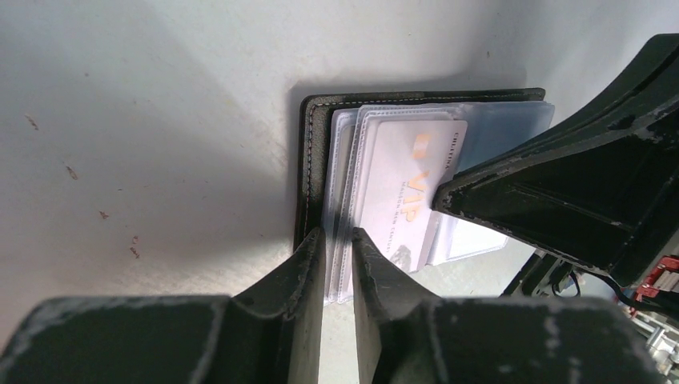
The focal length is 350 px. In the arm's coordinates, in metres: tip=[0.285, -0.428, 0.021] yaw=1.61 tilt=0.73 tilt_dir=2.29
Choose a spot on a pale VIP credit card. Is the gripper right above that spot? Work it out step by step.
Pale VIP credit card: at (418, 146)
Spot straight below the gripper: (335, 232)
Error right in the picture ≈ 0.043 m
Error up in the picture ≈ 0.032 m
Picture right, in the arm's axes = (cos(yaw), sin(yaw)) = (cos(1.61), sin(1.61)) = (-0.039, 0.999)
Picture up, in the arm's axes = (-sin(yaw), cos(yaw)) = (-0.999, -0.039)
Move = error right × picture right + error up × picture up = 0.043 × (-0.039, 0.999) + 0.032 × (-0.999, -0.039) = (-0.034, 0.042) m
New position = tip + move = (0.285, -0.428) + (-0.034, 0.042) = (0.251, -0.386) m
Distance to move = √((-0.034)² + 0.042²) = 0.054 m
Lined up (within 0.02 m)? 0.054 ≥ 0.02, so no
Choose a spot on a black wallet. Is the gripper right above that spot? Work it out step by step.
Black wallet: at (321, 104)
Spot straight below the gripper: (335, 232)
Error right in the picture ≈ -0.004 m
Error up in the picture ≈ 0.056 m
Picture right, in the arm's axes = (cos(yaw), sin(yaw)) = (cos(1.61), sin(1.61)) = (-0.039, 0.999)
Picture up, in the arm's axes = (-sin(yaw), cos(yaw)) = (-0.999, -0.039)
Move = error right × picture right + error up × picture up = -0.004 × (-0.039, 0.999) + 0.056 × (-0.999, -0.039) = (-0.056, -0.006) m
New position = tip + move = (0.285, -0.428) + (-0.056, -0.006) = (0.229, -0.434) m
Distance to move = √((-0.056)² + (-0.006)²) = 0.056 m
Lined up (within 0.02 m)? 0.056 ≥ 0.02, so no
